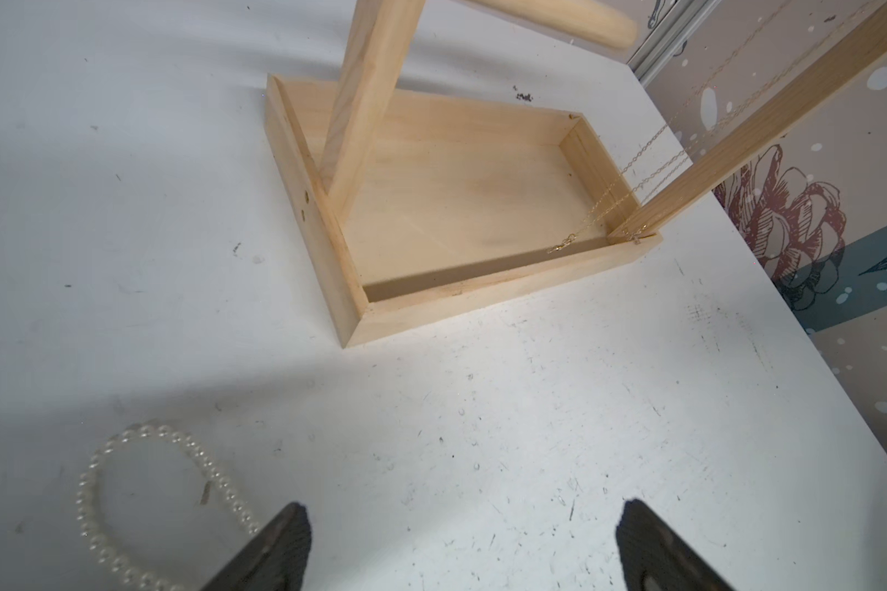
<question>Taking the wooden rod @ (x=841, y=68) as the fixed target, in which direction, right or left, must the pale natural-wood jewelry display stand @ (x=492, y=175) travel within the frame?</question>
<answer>right</answer>
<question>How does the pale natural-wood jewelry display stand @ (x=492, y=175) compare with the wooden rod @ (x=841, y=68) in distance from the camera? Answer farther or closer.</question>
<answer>farther</answer>
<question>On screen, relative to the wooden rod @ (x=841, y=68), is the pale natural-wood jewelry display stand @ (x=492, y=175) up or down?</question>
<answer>down</answer>
